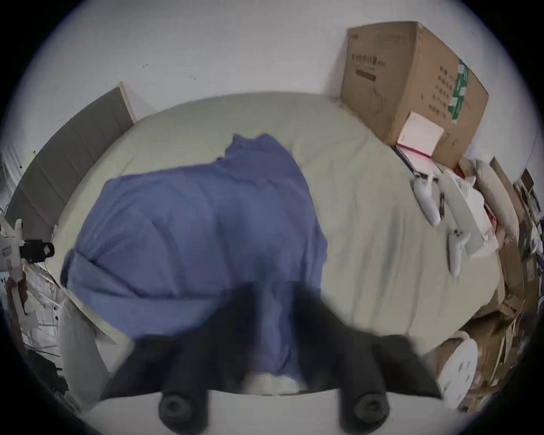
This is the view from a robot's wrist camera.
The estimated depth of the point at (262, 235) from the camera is 20.7 cm.
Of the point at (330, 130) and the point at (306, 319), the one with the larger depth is the point at (330, 130).
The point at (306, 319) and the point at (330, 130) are 55.2 cm apart.
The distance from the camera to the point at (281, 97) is 69.0 cm.
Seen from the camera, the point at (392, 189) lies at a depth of 31.6 cm.
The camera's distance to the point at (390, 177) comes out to 34.0 cm.
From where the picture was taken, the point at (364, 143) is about 42.9 cm away.
